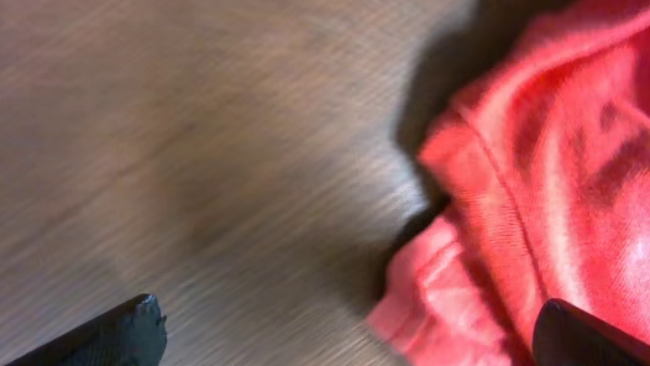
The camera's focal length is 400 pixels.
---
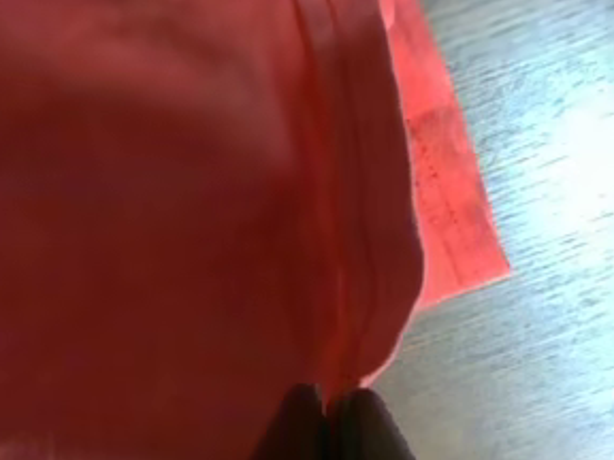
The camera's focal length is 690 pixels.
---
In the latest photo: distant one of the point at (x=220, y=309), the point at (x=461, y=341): the point at (x=461, y=341)
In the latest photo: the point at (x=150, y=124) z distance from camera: 7 in
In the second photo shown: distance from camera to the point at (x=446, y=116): 7 in
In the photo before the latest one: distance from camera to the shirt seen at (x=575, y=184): 5 in
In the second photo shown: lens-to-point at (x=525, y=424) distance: 10 in
